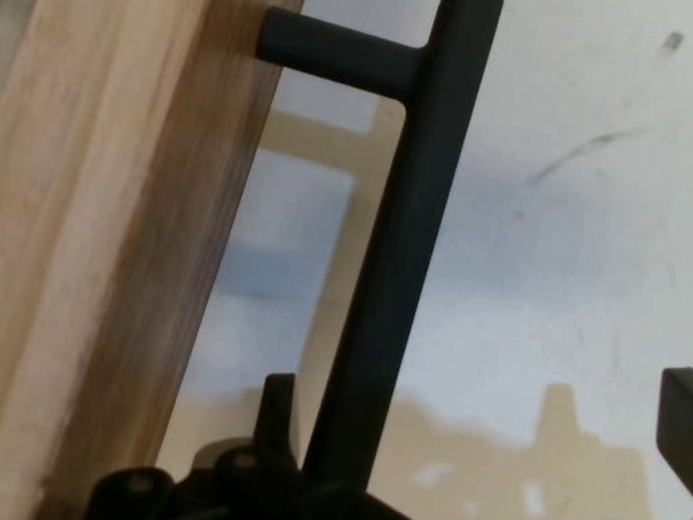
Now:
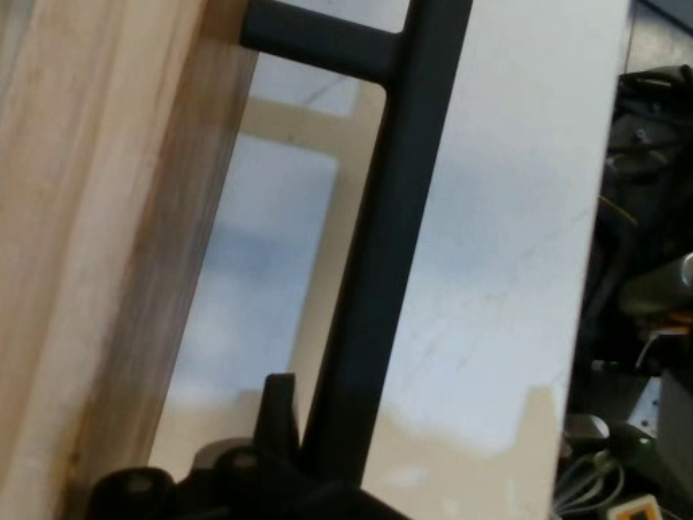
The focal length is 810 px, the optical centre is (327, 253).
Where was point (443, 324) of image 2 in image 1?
out of view
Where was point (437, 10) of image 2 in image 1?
moved
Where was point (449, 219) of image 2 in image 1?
out of view
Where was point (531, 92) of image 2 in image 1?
out of view
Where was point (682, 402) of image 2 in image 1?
on the gripper
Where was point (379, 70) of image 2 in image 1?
moved
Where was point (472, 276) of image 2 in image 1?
out of view
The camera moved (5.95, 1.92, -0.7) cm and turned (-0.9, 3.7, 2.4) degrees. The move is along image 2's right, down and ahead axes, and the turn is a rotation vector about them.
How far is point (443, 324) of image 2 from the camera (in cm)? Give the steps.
In image 1: out of view, so can't triangulate
Depth by eye: about 26.5 cm
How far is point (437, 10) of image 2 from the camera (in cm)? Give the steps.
In image 1: it moved, so can't triangulate
Depth by eye: about 18.6 cm
